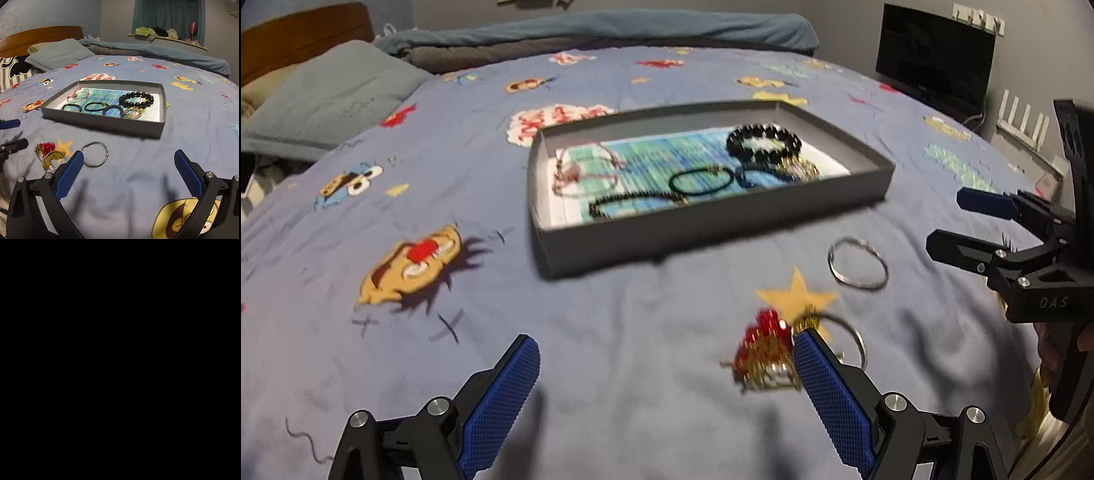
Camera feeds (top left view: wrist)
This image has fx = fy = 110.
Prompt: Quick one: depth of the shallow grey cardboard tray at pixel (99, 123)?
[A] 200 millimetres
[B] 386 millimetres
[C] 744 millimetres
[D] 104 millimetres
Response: A

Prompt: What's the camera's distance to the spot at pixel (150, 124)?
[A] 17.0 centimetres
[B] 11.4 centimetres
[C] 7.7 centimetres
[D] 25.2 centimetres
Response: A

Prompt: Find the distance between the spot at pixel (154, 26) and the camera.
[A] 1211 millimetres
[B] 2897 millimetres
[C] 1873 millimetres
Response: C

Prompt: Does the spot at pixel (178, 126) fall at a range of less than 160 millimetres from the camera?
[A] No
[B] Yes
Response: A

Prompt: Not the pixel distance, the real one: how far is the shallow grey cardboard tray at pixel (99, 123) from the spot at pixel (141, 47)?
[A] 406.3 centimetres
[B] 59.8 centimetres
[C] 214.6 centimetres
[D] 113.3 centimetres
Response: D

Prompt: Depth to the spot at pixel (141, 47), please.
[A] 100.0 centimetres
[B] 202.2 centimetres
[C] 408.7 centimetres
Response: A

